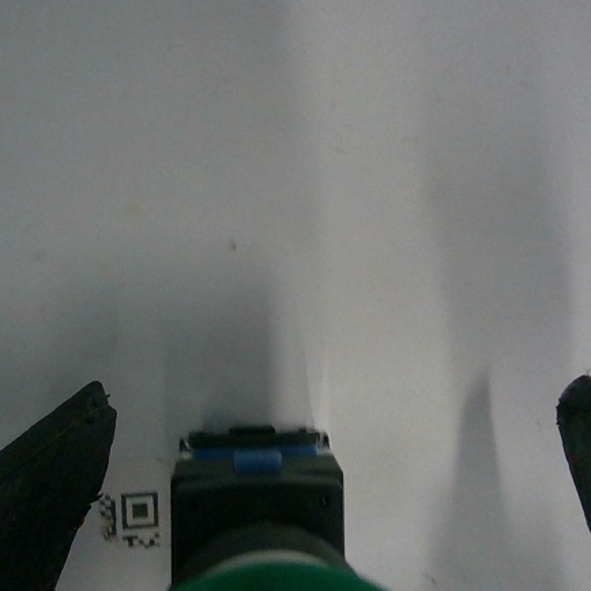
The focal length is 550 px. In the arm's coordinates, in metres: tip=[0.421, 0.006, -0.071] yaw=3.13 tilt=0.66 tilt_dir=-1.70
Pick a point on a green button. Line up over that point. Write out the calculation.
Green button: at (258, 515)
Spot straight below the gripper: (318, 392)
Offset right in the picture ≈ -0.014 m
Offset up in the picture ≈ -0.019 m
Picture right, in the arm's axes = (cos(yaw), sin(yaw)) = (cos(3.13), sin(3.13)) = (-1.000, 0.012)
Picture up, in the arm's axes = (-sin(yaw), cos(yaw)) = (-0.012, -1.000)
Move = offset right × picture right + offset up × picture up = -0.014 × (-1.000, 0.012) + (-0.019) × (-0.012, -1.000) = (0.014, 0.019) m
Goal = tip + move = (0.421, 0.006) + (0.014, 0.019) = (0.435, 0.025) m
Length of the move = √(0.014² + 0.019²) = 0.024 m
Already lined up (within 0.02 m)? 0.024 ≥ 0.02, so no
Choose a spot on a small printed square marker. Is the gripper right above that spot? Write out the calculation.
Small printed square marker: at (136, 515)
Spot straight below the gripper: (318, 392)
Offset right in the picture ≈ -0.039 m
Offset up in the picture ≈ -0.026 m
Picture right, in the arm's axes = (cos(yaw), sin(yaw)) = (cos(3.13), sin(3.13)) = (-1.000, 0.012)
Picture up, in the arm's axes = (-sin(yaw), cos(yaw)) = (-0.012, -1.000)
Move = offset right × picture right + offset up × picture up = -0.039 × (-1.000, 0.012) + (-0.026) × (-0.012, -1.000) = (0.039, 0.026) m
Goal = tip + move = (0.421, 0.006) + (0.039, 0.026) = (0.460, 0.032) m
Length of the move = √(0.039² + 0.026²) = 0.047 m
Lined up (within 0.02 m)? 0.047 ≥ 0.02, so no
